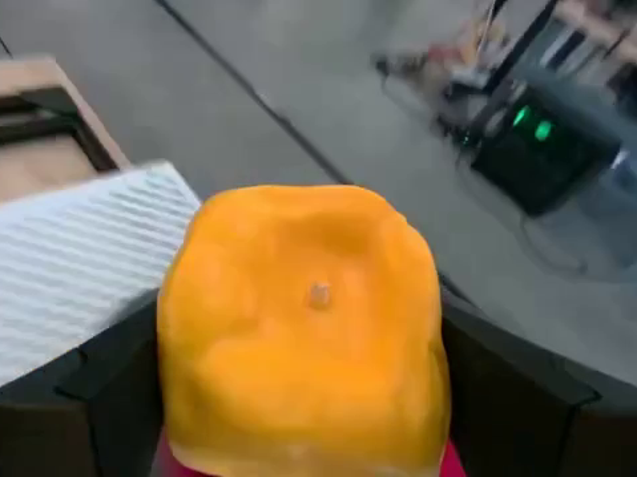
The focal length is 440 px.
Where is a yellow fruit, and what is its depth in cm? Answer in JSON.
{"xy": [305, 332], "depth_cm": 8.9}
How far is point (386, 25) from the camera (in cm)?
341.1
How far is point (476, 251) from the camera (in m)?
1.985
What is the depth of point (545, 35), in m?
2.291
